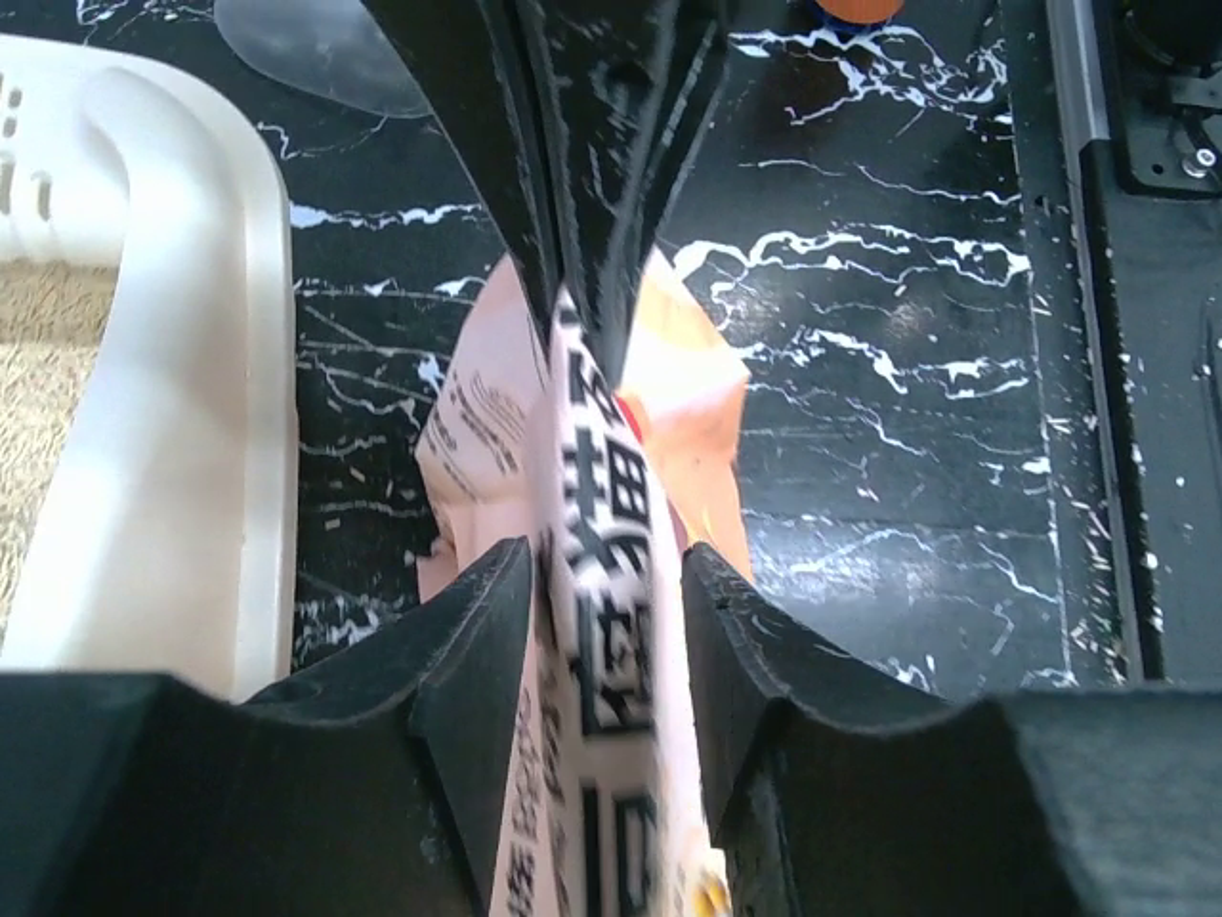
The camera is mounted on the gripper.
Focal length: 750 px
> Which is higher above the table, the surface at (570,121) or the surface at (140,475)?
the surface at (570,121)
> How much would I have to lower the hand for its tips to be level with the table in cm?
16.9 cm
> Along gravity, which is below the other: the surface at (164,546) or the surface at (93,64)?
the surface at (93,64)
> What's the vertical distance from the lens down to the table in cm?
31.8 cm
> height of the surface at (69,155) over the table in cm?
9.8 cm
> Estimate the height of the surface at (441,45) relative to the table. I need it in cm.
22.5 cm
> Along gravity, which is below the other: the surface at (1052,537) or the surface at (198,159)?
the surface at (1052,537)
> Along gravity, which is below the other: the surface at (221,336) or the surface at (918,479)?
the surface at (918,479)
